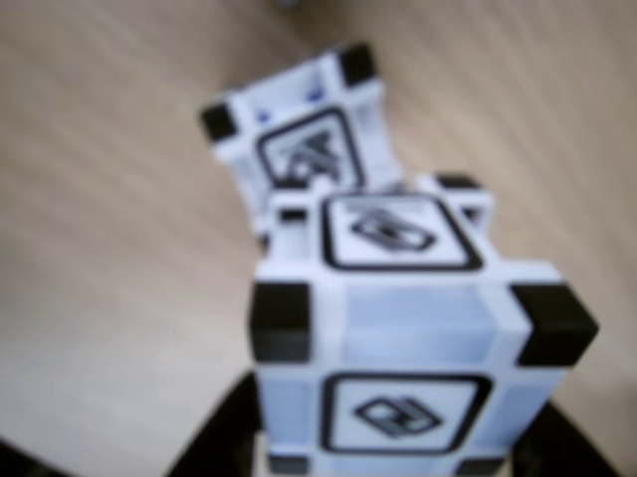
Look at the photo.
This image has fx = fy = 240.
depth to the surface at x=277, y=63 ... 13.6 cm
